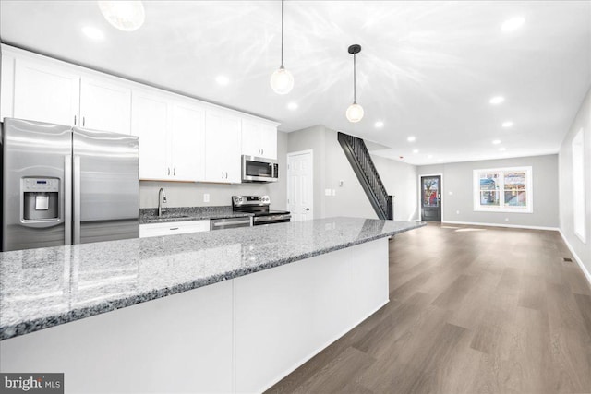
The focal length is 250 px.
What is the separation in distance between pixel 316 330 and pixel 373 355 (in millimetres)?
443

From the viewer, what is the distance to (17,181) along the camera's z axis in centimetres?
212

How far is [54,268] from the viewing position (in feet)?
3.00

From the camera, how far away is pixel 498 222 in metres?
9.23

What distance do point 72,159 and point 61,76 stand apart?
3.12ft

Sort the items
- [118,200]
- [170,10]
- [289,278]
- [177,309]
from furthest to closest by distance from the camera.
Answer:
[118,200], [170,10], [289,278], [177,309]

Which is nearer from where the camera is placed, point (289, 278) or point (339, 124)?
point (289, 278)

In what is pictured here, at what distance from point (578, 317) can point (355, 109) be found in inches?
112

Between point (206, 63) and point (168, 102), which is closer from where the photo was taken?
point (206, 63)

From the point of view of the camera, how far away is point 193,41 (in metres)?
2.27

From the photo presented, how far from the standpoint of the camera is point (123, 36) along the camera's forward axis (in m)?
2.20

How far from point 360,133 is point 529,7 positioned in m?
3.69

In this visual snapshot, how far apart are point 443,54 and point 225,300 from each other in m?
2.95

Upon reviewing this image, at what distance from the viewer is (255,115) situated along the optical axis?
14.0ft

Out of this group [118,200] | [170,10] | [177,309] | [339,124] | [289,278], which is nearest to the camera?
[177,309]

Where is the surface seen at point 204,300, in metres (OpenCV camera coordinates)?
(-0.42, 0.48, 1.14)

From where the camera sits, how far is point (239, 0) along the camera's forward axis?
1.83 m

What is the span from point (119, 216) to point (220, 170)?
1547 mm

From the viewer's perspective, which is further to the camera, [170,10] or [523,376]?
[170,10]

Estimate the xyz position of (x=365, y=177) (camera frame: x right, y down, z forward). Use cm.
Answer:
(171, -48, 610)

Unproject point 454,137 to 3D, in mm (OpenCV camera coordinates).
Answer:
(3735, -1407, 5836)

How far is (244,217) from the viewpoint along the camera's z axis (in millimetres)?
3652

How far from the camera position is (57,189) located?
7.45 ft
